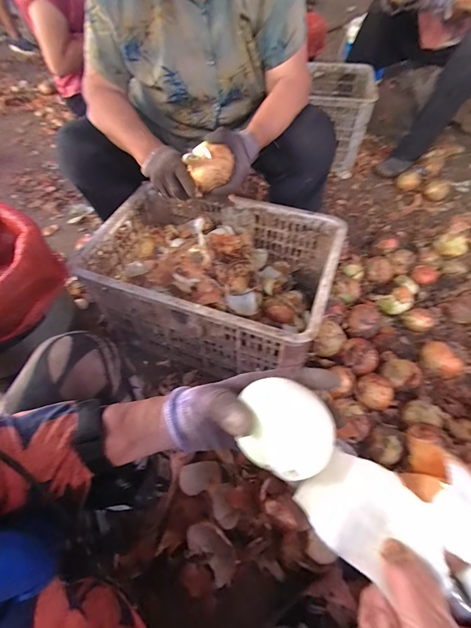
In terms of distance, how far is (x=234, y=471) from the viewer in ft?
2.081

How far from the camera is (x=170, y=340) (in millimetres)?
743

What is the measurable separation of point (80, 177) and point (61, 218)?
1.675 feet

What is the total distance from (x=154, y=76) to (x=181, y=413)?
0.679 metres

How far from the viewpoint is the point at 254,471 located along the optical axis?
2.009ft

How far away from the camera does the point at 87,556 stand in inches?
13.52

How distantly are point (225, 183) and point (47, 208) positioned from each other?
36.60 inches

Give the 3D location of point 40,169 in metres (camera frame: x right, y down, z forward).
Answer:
(-0.841, -0.623, 1.288)

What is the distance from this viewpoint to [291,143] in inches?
26.08

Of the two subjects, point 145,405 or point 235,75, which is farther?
point 235,75

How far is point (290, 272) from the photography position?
884mm

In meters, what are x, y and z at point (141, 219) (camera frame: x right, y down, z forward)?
(-0.266, -0.269, 0.861)

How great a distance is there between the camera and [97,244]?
2.258ft

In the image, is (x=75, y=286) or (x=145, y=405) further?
(x=75, y=286)

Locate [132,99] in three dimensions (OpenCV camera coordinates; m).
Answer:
(-0.247, -0.515, 0.720)

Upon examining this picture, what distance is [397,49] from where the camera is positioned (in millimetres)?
1306

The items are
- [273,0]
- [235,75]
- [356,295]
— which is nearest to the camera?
[273,0]

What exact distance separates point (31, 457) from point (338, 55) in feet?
7.815

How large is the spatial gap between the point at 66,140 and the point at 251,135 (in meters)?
0.414

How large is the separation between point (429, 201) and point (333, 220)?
69.0cm

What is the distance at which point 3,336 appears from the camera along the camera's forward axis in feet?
1.751

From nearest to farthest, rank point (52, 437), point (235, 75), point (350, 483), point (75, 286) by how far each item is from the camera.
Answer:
point (350, 483)
point (52, 437)
point (235, 75)
point (75, 286)

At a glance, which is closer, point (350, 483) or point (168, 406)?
point (350, 483)
